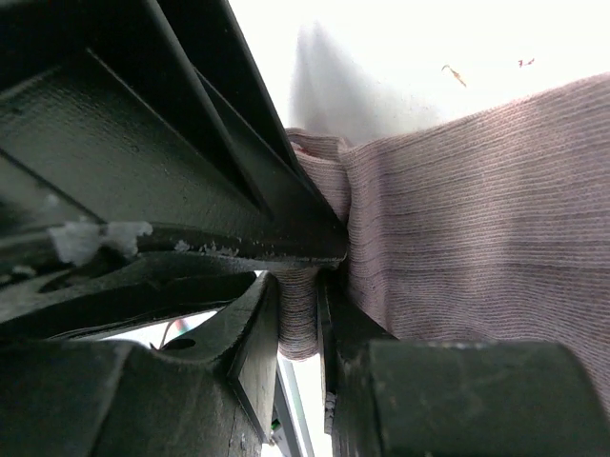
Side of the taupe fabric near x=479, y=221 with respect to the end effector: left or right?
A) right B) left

A

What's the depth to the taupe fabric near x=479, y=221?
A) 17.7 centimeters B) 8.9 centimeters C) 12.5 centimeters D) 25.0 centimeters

B

